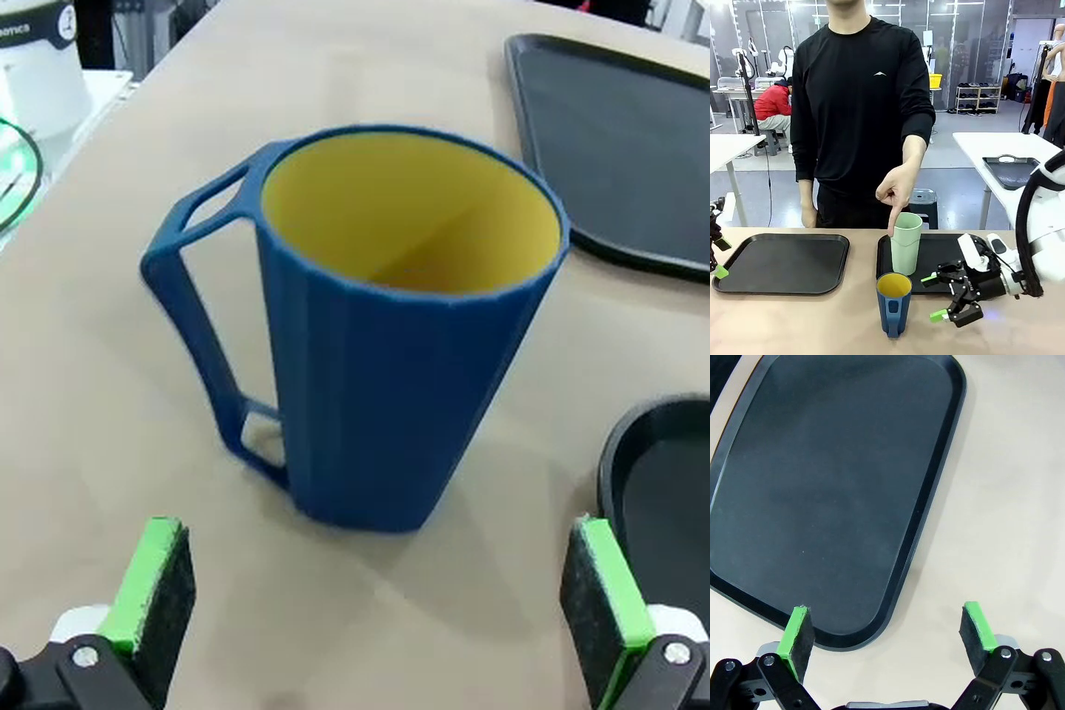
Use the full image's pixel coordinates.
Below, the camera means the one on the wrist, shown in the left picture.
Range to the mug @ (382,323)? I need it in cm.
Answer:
14.0cm or so.
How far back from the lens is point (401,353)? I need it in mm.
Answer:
Close to 147mm.
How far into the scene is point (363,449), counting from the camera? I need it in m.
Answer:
The camera is 0.182m from point (363,449).
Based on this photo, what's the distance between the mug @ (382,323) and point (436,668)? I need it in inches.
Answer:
Best guess: 4.7in.
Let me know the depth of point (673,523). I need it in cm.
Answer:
23.5cm, roughly.
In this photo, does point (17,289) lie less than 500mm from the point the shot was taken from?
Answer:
Yes.
